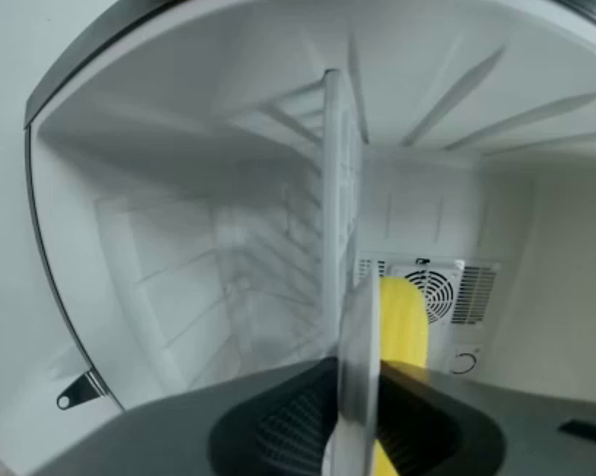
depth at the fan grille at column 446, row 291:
227 millimetres
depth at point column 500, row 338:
205 millimetres
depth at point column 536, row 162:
118 millimetres
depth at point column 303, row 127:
144 millimetres
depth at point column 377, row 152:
215 millimetres
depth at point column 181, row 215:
216 millimetres
